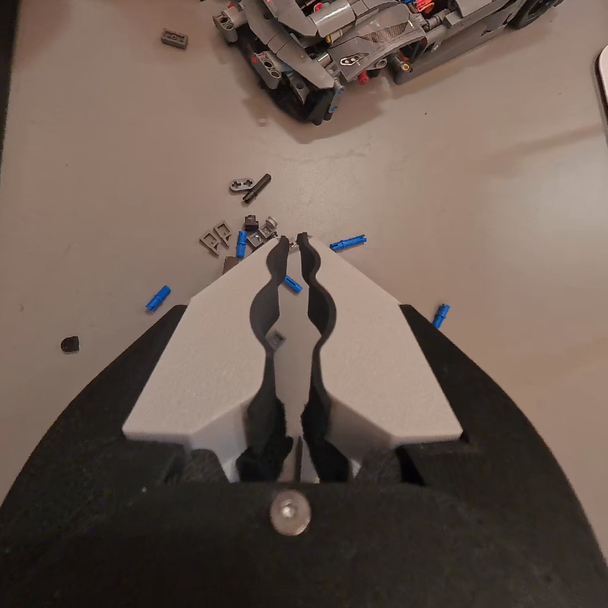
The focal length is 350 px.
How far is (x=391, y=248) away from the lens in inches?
8.87

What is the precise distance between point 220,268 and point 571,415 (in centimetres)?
23.8

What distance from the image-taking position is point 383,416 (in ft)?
0.229

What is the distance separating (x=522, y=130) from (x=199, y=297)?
0.918 ft

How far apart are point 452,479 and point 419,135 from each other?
23.9 cm

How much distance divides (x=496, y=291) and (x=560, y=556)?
0.679ft

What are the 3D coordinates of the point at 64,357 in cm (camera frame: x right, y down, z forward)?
(-12.9, 2.7, 18.7)

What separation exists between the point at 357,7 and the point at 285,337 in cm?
19.3

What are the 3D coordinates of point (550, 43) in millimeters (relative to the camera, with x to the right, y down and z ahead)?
(199, -212, 268)

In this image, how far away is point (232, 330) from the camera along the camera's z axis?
86 mm

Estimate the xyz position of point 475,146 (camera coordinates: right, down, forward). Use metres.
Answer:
(0.123, -0.115, 0.245)

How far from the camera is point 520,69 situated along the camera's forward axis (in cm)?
26.0

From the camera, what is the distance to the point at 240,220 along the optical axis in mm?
211

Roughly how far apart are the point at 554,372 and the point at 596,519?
0.086 metres

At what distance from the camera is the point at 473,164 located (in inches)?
9.56

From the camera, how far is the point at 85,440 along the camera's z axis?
0.209 feet

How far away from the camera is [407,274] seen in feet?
0.739

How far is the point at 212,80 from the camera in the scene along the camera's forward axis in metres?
0.218
